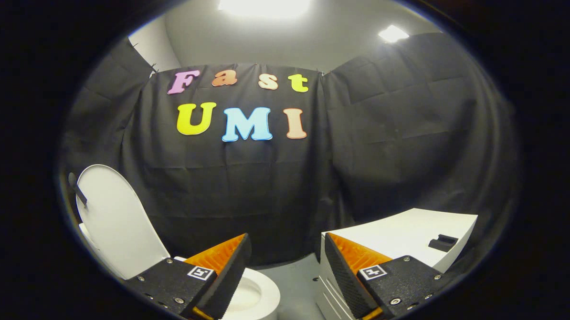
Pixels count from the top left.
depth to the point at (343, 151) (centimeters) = 108
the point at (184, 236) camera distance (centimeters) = 74
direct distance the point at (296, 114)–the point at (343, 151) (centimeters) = 50
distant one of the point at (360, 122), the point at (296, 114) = point at (296, 114)
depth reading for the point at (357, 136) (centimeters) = 99
